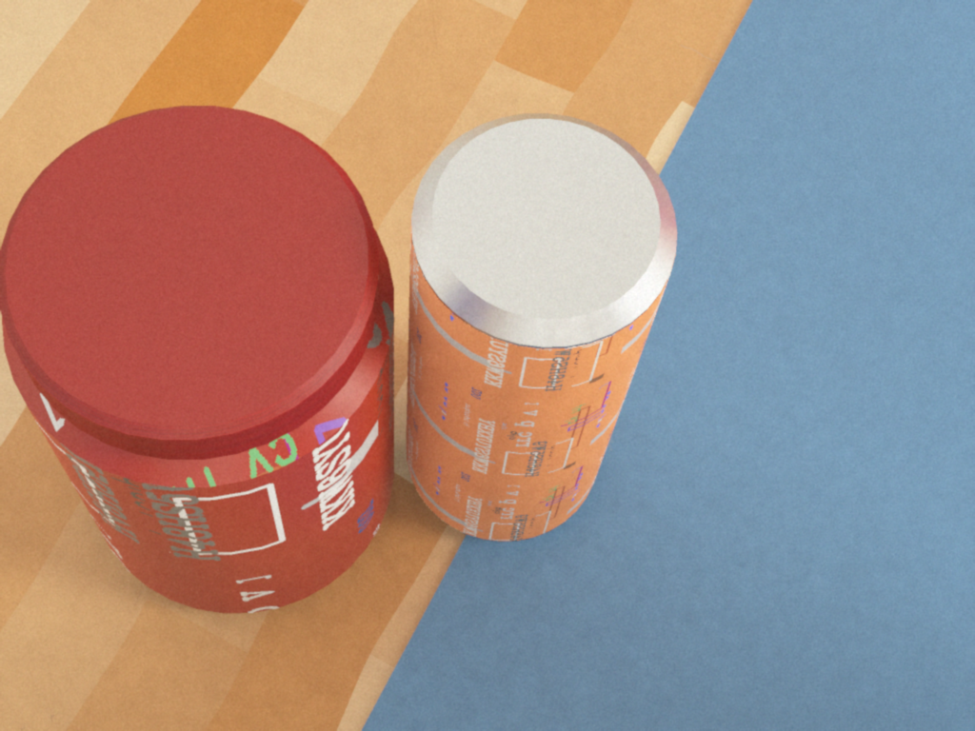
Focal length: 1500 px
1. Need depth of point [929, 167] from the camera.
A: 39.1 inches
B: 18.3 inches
B
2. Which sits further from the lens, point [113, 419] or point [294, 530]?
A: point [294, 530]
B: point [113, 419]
A
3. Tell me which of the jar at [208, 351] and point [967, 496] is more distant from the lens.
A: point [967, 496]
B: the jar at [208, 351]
A
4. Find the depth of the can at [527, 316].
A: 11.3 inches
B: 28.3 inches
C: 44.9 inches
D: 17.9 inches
A
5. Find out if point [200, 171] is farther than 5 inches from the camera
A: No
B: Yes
B
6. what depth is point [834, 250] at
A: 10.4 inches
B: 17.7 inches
B
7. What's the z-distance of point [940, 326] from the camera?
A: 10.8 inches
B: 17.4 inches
B
